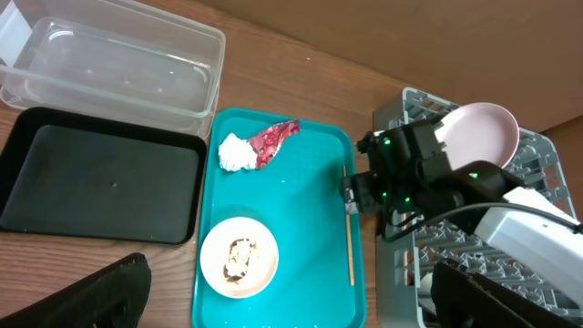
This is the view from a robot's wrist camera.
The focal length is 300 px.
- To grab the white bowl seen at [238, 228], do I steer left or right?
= left
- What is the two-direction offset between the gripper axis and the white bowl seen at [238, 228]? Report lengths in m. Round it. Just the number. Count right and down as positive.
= [-0.09, 0.24]
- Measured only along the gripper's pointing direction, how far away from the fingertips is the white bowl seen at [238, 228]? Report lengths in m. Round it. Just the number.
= 0.32
